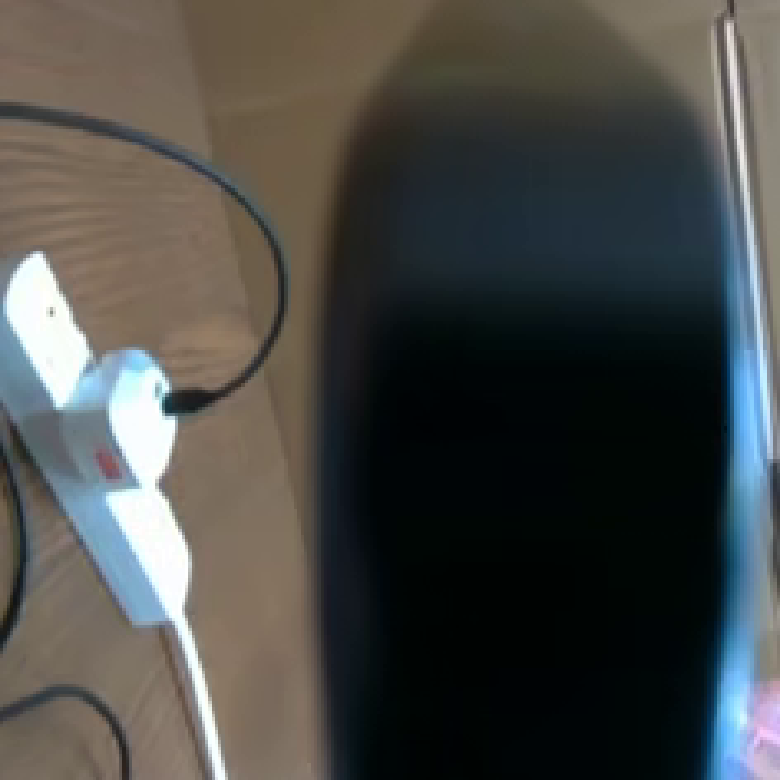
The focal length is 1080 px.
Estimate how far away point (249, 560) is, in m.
0.806
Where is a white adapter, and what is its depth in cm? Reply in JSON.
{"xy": [94, 424], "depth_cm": 47.9}
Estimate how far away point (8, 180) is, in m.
0.520
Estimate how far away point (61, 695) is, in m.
0.489
